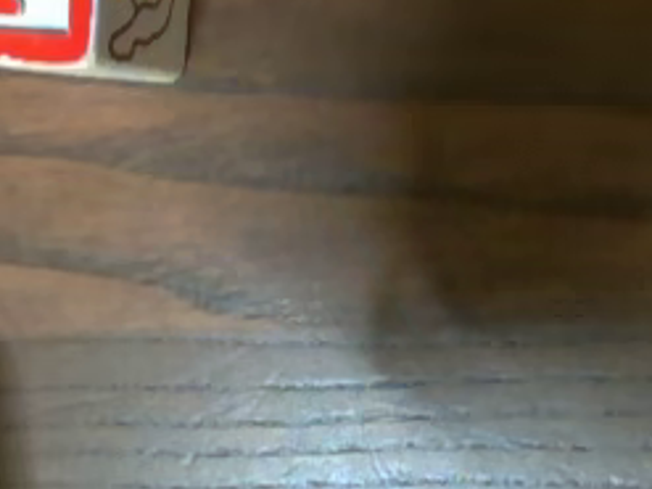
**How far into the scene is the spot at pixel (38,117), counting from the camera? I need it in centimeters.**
13.7 centimeters.

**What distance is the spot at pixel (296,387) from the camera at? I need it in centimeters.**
13.3 centimeters.

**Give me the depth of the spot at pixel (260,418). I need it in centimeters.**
13.5 centimeters.

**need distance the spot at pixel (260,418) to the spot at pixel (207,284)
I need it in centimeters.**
2.3 centimeters.

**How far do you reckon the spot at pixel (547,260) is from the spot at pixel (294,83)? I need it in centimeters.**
4.5 centimeters.

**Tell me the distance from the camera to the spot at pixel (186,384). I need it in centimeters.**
13.7 centimeters.

